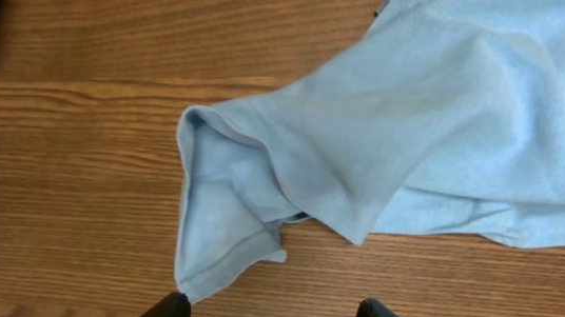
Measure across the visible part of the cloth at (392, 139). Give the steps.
Actual span ≈ 13.8 cm
Opposite edges: (376, 20), (406, 233)
Span in the image = √((406 - 376)² + (233 - 20)²) = 215 px
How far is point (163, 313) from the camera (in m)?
0.08
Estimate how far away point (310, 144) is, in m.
0.20
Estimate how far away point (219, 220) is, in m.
0.20
